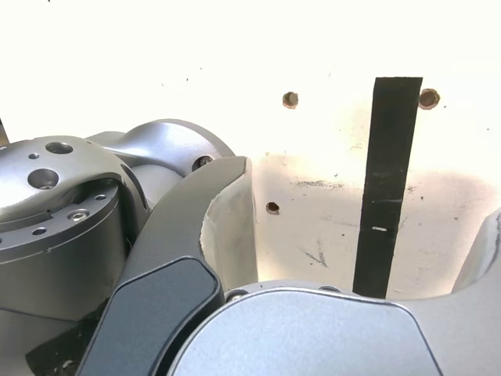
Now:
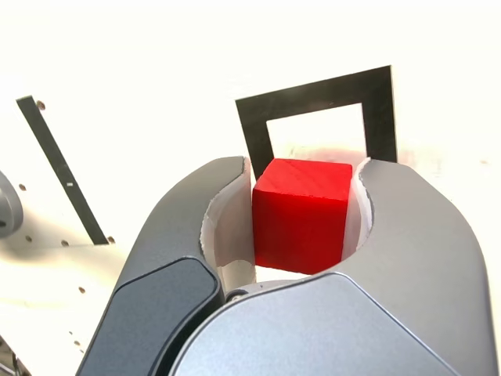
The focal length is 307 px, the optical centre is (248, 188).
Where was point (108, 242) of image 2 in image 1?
hidden
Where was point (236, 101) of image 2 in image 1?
out of view
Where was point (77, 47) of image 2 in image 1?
out of view
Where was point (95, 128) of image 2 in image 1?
out of view
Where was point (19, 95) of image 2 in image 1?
[394, 73]
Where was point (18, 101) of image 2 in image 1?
[380, 79]
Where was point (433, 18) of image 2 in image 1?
out of view
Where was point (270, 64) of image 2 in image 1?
out of view
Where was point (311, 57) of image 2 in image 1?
out of view
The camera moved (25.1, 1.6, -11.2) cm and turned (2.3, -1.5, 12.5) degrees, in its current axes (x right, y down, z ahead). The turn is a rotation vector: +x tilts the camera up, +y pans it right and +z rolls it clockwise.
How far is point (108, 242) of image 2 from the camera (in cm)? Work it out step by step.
Same point in image 1: hidden, so can't triangulate
Depth ≈ 30.6 cm
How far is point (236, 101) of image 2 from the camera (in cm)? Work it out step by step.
Same point in image 1: out of view, so can't triangulate
Depth ≈ 20.7 cm
